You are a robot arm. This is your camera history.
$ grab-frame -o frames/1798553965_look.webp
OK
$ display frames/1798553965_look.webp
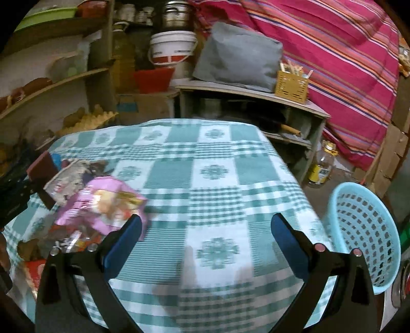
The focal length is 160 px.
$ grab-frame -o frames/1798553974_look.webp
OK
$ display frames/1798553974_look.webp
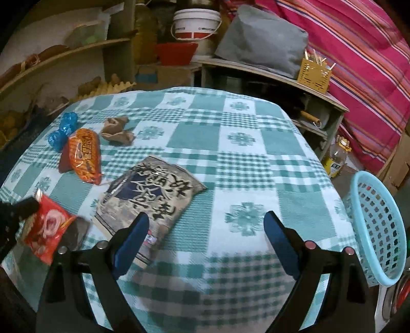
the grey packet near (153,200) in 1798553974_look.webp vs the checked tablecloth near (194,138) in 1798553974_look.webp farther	checked tablecloth
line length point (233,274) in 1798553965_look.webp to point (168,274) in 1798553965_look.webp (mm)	71
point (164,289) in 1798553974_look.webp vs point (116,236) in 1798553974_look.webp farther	point (164,289) in 1798553974_look.webp
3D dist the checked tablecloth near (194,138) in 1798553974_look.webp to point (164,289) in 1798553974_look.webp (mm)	217
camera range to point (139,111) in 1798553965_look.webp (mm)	699
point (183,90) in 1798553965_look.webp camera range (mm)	715
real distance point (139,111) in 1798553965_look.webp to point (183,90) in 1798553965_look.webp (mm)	244
